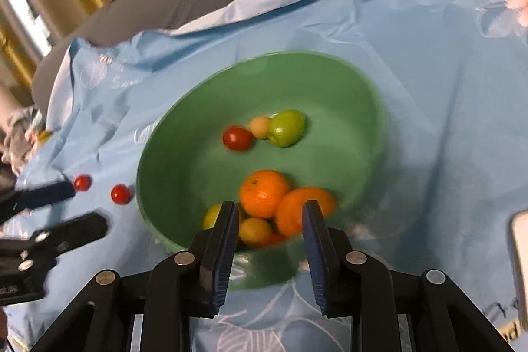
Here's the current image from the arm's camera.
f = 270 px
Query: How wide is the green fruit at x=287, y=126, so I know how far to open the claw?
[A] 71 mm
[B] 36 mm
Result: [B]
